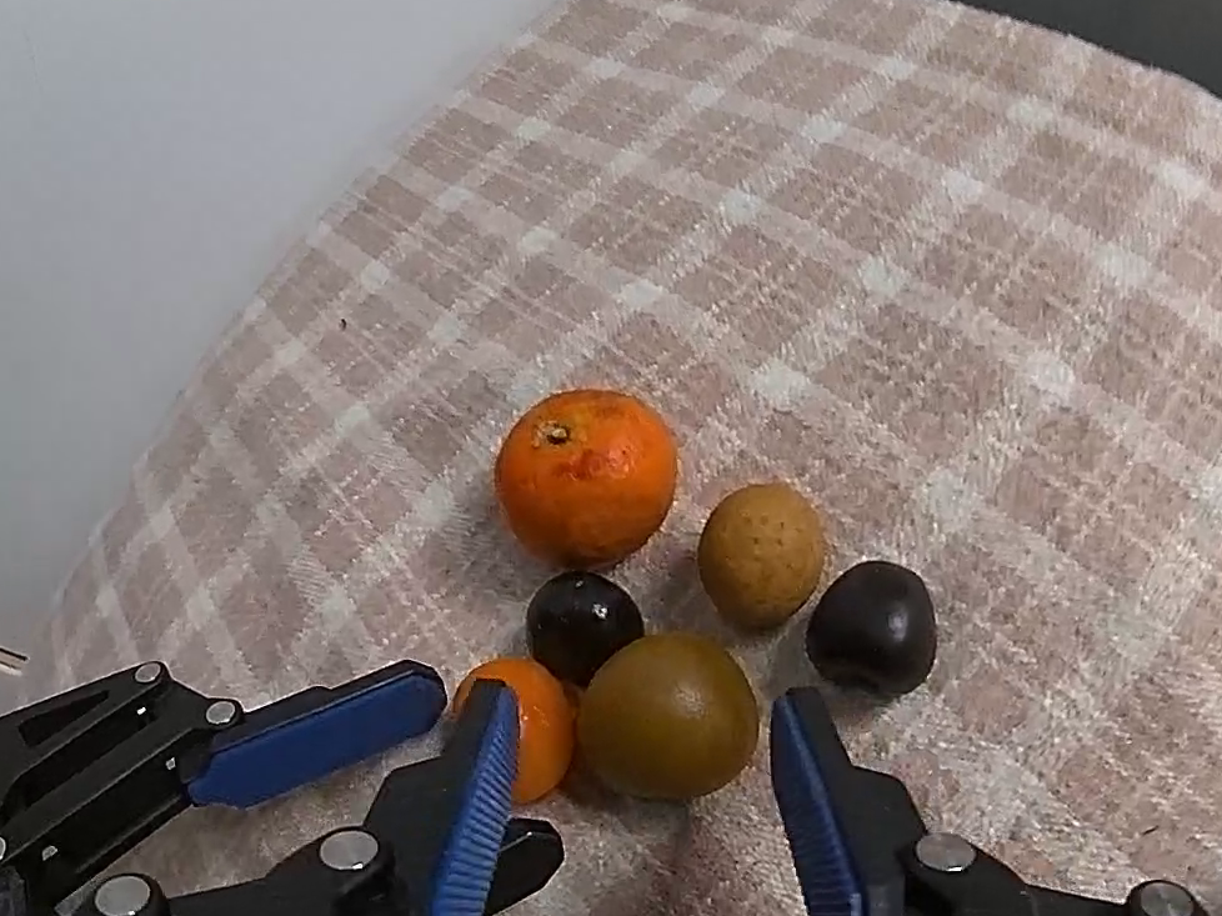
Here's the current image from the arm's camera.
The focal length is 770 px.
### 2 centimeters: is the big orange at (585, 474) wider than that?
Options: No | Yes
Yes

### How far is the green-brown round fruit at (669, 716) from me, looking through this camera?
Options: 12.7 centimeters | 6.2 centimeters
12.7 centimeters

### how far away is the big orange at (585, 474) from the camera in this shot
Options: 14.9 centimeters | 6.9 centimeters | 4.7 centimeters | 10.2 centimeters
14.9 centimeters

